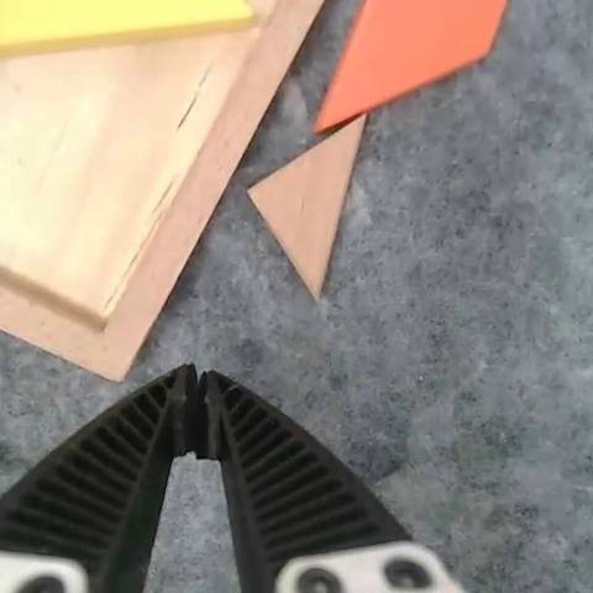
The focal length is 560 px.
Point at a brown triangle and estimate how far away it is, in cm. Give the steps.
Position in the image: (311, 210)
Edge pixels: (255, 184), (343, 206)
Apparent size = √((343 - 255)² + (206 - 184)²) = 91 px
Real size ≈ 2.4 cm
Distance = focal length × real size / apparent size = 560 × 2.4 / 91 = 14.8 cm
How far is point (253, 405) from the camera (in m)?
0.119
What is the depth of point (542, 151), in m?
0.158
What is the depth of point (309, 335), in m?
0.155
